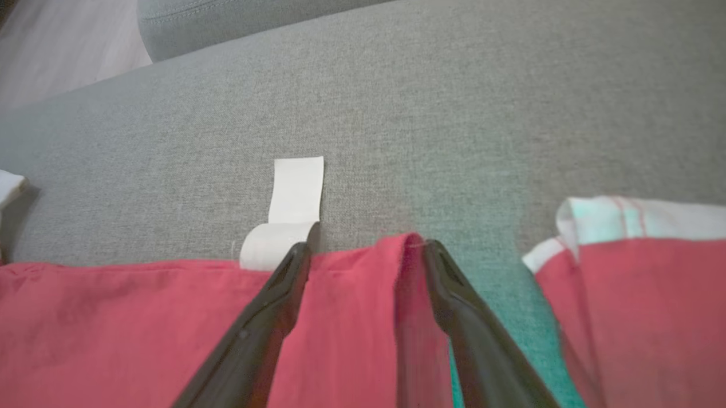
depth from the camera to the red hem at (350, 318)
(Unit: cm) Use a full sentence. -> Looking through the camera, the red hem at (350, 318) is about 10.2 cm away.
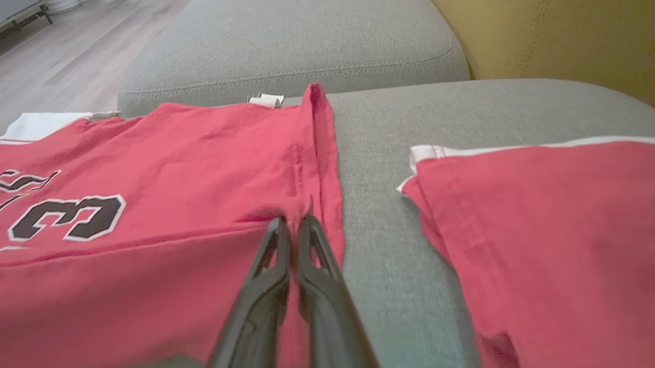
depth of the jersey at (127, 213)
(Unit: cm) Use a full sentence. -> Looking through the camera, the jersey at (127, 213) is about 20.7 cm away.
